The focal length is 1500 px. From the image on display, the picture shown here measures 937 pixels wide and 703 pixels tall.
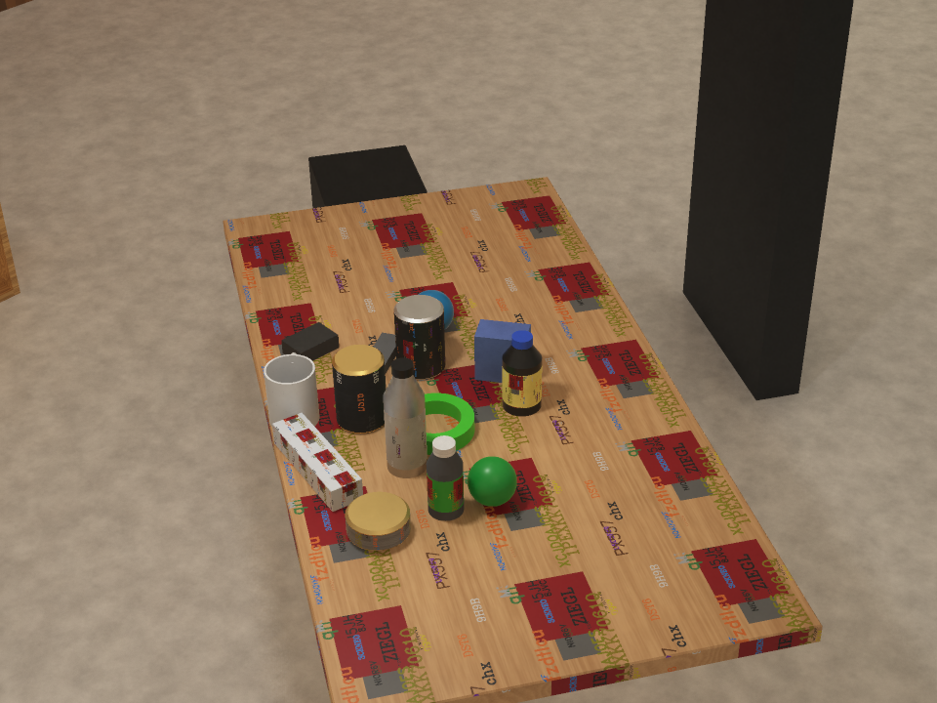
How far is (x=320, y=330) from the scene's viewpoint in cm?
231.4

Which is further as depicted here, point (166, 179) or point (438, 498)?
point (166, 179)

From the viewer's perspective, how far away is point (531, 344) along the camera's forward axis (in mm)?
2123

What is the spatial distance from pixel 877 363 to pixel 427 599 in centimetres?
194.7

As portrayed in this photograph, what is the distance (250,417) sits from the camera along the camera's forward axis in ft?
11.074

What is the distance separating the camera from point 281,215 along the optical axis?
2659 mm

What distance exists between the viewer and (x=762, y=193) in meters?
3.176

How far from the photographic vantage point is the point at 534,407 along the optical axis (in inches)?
85.40

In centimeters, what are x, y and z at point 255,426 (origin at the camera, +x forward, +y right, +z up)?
(334.9, -47.7, -16.7)

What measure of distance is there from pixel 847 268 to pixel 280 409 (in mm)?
2147

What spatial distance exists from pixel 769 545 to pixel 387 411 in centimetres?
53.3

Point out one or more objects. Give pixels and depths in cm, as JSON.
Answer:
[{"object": "mug", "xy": [291, 388], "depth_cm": 209.9}, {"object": "can", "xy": [378, 520], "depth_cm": 193.8}]

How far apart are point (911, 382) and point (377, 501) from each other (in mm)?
1870

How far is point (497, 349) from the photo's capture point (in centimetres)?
220.4

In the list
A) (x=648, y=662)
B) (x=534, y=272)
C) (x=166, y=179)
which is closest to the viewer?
(x=648, y=662)

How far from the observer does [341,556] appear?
1.936 m

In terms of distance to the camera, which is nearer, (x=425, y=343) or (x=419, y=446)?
(x=419, y=446)

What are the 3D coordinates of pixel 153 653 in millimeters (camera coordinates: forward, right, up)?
(2790, -587, -563)
